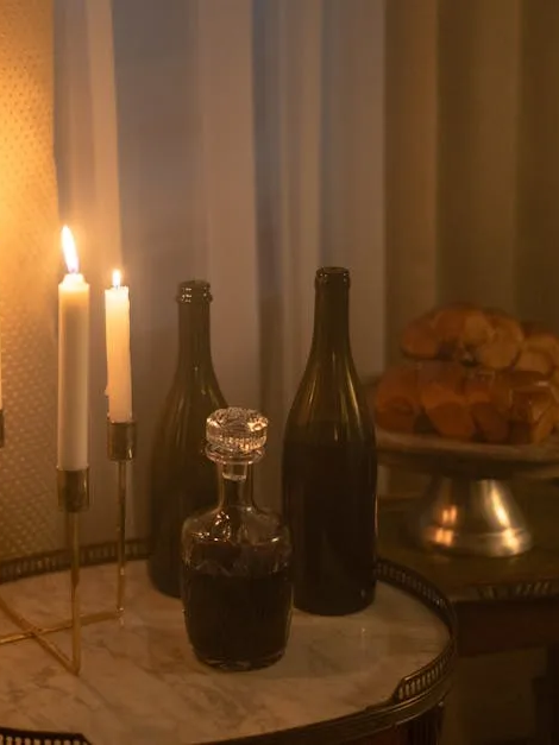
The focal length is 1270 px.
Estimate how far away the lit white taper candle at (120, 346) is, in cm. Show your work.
Edge pixels: (116, 269), (119, 423)
True size ≈ 12.7 cm
Size in the image = sqrt((119 - 116)^2 + (423 - 269)^2) = 154 px
Depth = focal length * true size / size in the image = 1270 * 12.7 / 154 = 104.7 cm
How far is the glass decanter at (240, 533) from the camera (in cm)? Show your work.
Edge pixels: (238, 406), (236, 671)
True size ≈ 20.9 cm
Size in the image = sqrt((238 - 236)^2 + (671 - 406)^2) = 265 px
Depth = focal length * true size / size in the image = 1270 * 20.9 / 265 = 100.2 cm
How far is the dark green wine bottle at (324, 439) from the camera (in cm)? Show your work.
Edge pixels: (330, 265), (328, 615)
True size ≈ 30.0 cm
Size in the image = sqrt((330 - 328)^2 + (615 - 265)^2) = 350 px
Depth = focal length * true size / size in the image = 1270 * 30.0 / 350 = 108.9 cm
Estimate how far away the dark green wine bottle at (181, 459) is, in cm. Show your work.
Edge pixels: (201, 280), (173, 597)
True size ≈ 28.4 cm
Size in the image = sqrt((201 - 173)^2 + (597 - 280)^2) = 318 px
Depth = focal length * true size / size in the image = 1270 * 28.4 / 318 = 113.4 cm
